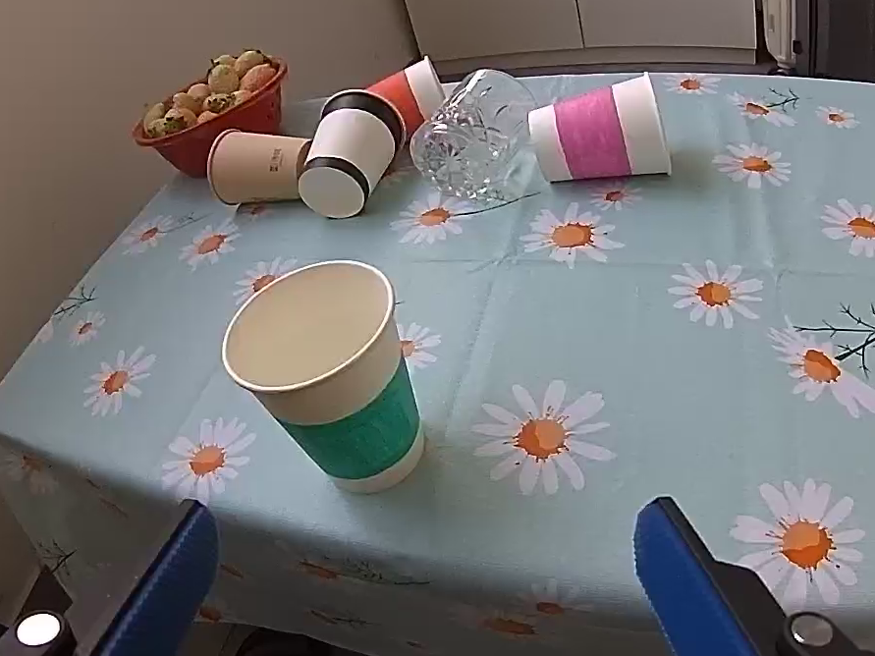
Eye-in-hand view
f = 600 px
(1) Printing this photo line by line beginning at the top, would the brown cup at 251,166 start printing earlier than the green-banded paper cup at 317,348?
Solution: yes
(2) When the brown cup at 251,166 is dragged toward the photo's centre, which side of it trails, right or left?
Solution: left
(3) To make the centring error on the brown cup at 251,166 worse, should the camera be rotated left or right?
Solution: right
